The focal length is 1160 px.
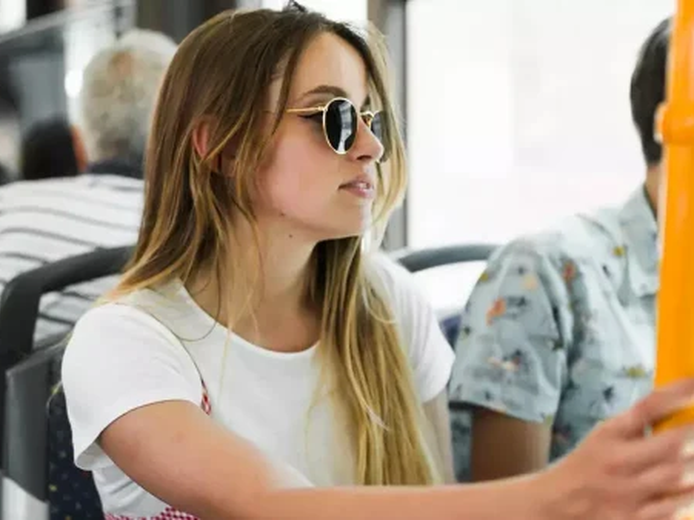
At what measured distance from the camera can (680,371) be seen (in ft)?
1.77

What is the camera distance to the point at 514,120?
6.08ft

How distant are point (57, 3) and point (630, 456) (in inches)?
104

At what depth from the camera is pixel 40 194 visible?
171cm

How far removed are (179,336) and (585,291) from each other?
42 cm

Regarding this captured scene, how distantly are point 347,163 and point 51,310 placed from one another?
74 cm

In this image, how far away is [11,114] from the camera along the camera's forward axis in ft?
9.96

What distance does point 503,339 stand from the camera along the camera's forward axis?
3.73ft

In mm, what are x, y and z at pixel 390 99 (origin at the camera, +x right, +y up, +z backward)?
(38, 142, -1018)

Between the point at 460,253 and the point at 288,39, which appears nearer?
the point at 288,39

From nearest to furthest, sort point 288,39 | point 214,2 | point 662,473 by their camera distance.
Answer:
point 662,473
point 288,39
point 214,2

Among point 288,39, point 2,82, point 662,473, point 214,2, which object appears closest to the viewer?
point 662,473

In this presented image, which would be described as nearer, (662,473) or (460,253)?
(662,473)

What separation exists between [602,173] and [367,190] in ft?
2.79

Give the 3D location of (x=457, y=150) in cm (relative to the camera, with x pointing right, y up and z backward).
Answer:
(19, 19, -197)

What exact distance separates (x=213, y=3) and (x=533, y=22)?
0.84 meters

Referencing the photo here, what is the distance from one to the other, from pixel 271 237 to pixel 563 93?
874 millimetres

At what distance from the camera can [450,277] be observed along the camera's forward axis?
1797 millimetres

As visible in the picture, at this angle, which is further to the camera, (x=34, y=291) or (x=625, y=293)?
(x=34, y=291)

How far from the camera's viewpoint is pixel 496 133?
6.24 ft

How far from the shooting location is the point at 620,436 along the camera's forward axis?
1.74 feet

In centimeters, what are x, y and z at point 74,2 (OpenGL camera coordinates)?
(-68, 64, -287)

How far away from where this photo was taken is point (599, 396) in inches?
45.0
